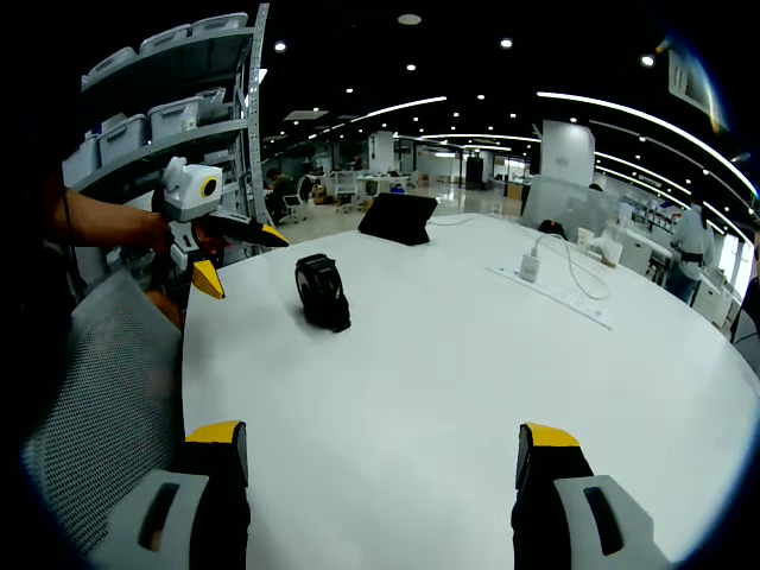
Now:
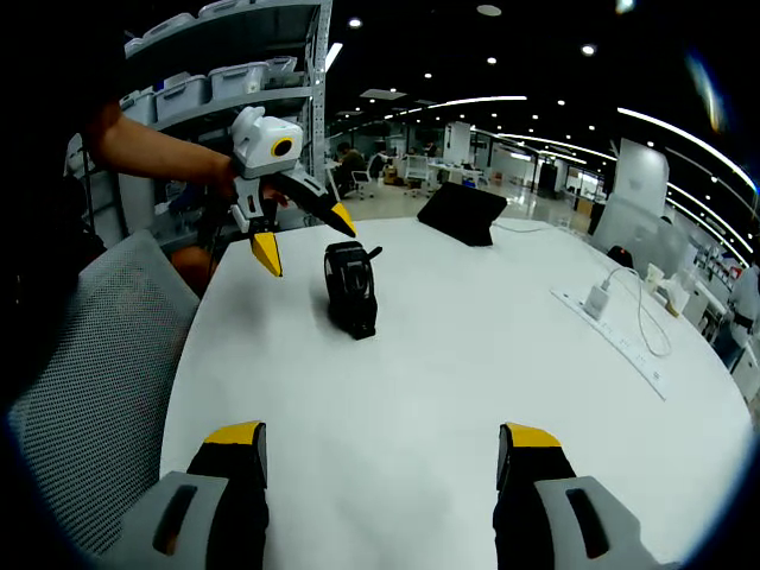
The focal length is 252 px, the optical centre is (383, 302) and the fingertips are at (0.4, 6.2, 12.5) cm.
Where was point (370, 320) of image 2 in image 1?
[345, 314]
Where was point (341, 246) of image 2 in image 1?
[310, 258]
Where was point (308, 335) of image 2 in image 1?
[292, 337]
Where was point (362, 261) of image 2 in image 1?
[331, 267]
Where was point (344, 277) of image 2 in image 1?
[319, 282]
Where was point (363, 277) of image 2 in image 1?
[334, 279]
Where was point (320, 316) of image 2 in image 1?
[298, 321]
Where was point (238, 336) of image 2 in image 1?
[226, 352]
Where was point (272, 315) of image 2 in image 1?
[255, 327]
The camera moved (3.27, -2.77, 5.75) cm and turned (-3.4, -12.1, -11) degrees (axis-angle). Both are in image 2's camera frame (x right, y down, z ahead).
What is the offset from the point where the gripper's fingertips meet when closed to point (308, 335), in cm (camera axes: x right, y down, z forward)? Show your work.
Match in image 1: (292, 337)
Lens distortion: small
Corrected for the turn = (292, 337) rotated by (3.4, 12.1, 11) degrees = (345, 308)
Shift in x = 345 − 308 = 37 px
Pixels from centre = 345 − 383 = -38 px
Depth = (focal length × move right − pixels from centre × move ahead) / shift = (252 × 3.27 − (-38) × 5.75) / 37 = (824.04 − (-218.5)) / 37 = 1042.54 / 37 = 28.2 cm
Right of the camera ≈ -8.7 cm
Down from the camera ≈ 3.8 cm
From the fingertips = (right, down, depth) − fingertips = (-8.7, 3.8, 28.2) − (0.4, 6.2, 12.5) = (-9.1, -2.4, 15.7) cm
Is that point where the fingertips would close? no
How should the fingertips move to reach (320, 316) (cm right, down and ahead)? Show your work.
Match in image 1: (298, 321)
Lens distortion: small
Corrected for the turn = (298, 321) rotated by (3.4, 12.1, 11) degrees = (353, 295)
Shift in x = 353 − 320 = 33 px
Pixels from centre = 353 − 383 = -30 px
Depth = (focal length × move right − pixels from centre × move ahead) / shift = (252 × 3.27 − (-30) × 5.75) / 33 = (824.04 − (-172.5)) / 33 = 996.54 / 33 = 30.2 cm
Right of the camera ≈ -7.7 cm
Down from the camera ≈ 1.7 cm
From the fingertips = (right, down, depth) − fingertips = (-7.7, 1.7, 30.2) − (0.4, 6.2, 12.5) = (-8.1, -4.5, 17.7) cm
Is that point where the fingertips would close? no
